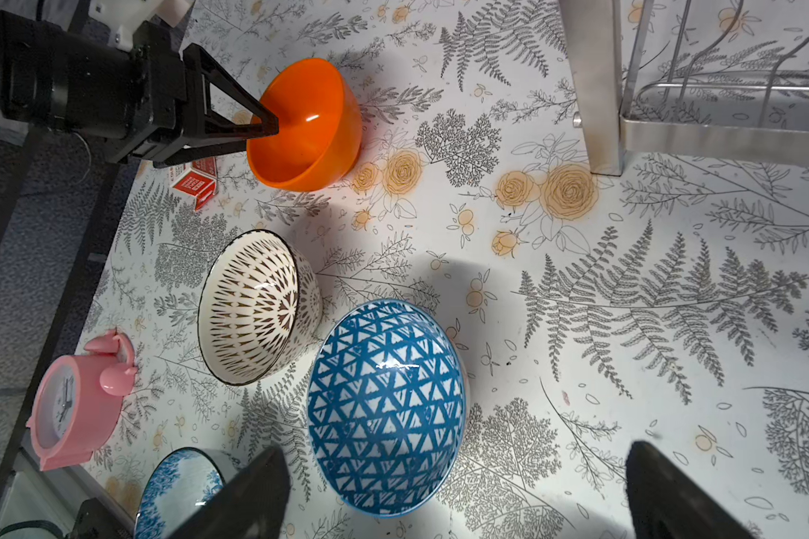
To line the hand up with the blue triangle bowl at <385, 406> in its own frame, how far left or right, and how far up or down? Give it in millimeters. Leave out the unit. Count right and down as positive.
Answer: [-52, 124]
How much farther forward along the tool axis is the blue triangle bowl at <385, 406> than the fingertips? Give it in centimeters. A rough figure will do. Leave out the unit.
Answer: 13
